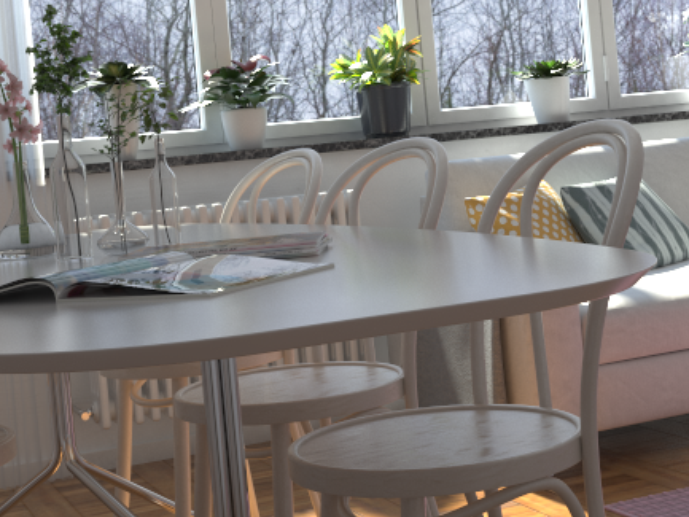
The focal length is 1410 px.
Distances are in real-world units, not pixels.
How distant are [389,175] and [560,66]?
765 mm

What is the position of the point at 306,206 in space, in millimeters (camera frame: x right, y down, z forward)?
(-80, -112, 2979)

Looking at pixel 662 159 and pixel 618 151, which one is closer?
pixel 618 151

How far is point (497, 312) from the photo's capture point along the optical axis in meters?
1.23

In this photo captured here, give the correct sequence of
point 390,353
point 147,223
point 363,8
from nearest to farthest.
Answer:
point 147,223
point 390,353
point 363,8

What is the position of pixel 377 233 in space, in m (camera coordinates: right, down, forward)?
(0.05, -0.04, 2.25)

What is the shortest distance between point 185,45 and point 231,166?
49 cm

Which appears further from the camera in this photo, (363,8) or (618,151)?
(363,8)

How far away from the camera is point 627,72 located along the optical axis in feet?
17.5

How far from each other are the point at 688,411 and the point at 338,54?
71.9 inches

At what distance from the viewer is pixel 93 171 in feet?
14.2

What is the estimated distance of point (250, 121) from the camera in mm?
4554

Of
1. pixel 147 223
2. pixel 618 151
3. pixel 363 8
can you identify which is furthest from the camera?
pixel 363 8

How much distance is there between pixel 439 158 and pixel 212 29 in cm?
240

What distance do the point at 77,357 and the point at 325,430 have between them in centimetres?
93

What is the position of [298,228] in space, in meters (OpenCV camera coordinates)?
(-0.08, -0.06, 2.61)

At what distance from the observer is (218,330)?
118 centimetres

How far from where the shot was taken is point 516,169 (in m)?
2.12

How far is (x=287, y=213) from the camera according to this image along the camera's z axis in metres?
4.41

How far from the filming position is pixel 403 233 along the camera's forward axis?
219cm

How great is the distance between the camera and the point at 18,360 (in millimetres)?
1156

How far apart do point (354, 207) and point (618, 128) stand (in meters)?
0.83

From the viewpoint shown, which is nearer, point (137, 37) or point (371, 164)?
point (371, 164)
